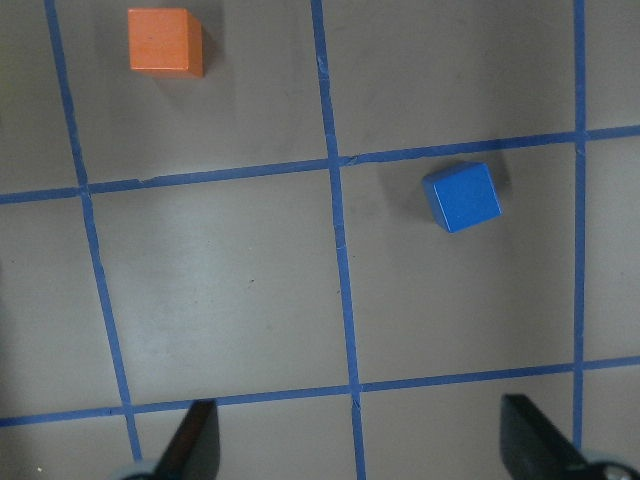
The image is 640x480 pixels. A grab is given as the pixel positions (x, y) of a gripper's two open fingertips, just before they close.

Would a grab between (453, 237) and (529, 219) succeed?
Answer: No

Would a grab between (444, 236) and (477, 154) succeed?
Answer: Yes

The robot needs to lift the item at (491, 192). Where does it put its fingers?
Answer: [[420, 208], [494, 181]]

